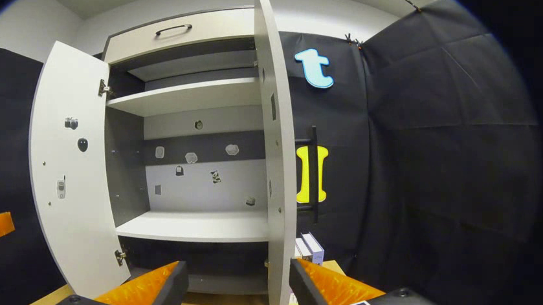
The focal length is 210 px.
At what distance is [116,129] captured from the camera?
1.773 feet

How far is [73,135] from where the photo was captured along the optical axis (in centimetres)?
34.7

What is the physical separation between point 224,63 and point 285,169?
2.119ft

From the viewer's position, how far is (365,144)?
888 mm

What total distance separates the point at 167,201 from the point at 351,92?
95.7cm

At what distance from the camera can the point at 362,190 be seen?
888 millimetres

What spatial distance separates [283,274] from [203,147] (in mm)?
600

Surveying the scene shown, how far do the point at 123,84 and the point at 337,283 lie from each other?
835mm

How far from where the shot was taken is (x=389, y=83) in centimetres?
78.1

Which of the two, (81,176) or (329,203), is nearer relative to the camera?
(81,176)

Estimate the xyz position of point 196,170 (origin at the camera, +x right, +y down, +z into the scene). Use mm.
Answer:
(-273, 75, 717)

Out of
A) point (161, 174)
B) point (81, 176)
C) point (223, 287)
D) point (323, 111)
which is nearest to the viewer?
point (81, 176)

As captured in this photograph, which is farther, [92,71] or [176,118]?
[176,118]

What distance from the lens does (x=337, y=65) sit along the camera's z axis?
0.874 metres

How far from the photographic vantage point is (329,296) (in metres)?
0.083

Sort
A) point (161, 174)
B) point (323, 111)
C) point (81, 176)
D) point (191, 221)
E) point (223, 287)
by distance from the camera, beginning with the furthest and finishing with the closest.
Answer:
1. point (323, 111)
2. point (161, 174)
3. point (191, 221)
4. point (223, 287)
5. point (81, 176)

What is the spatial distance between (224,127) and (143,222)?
474 millimetres

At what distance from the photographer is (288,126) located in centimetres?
22.6

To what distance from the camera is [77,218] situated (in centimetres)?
31.3

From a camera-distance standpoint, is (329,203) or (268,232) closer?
(268,232)

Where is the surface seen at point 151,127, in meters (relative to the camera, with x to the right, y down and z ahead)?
(-0.464, -0.122, 0.709)

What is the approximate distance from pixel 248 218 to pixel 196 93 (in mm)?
463

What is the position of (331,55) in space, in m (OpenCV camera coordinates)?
(0.306, -0.532, 0.873)
